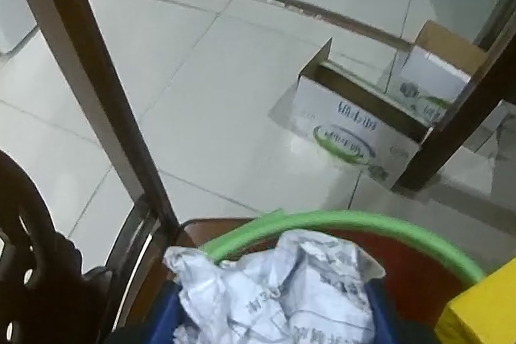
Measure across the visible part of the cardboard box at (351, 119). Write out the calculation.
True span: about 33.4 cm
Endpoints: (300, 74), (406, 167)
Apparent span = sqrt((406 - 300)^2 + (167 - 74)^2) = 141 px
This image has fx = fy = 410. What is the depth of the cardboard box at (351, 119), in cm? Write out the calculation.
Distance = focal length * true span / apparent span = 410 * 33.4 / 141 = 97.1 cm
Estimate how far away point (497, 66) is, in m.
0.625
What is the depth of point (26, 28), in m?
1.138
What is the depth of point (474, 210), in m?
1.025
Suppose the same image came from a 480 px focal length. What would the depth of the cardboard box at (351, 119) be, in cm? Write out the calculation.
Distance = focal length * true span / apparent span = 480 * 33.4 / 141 = 113.7 cm
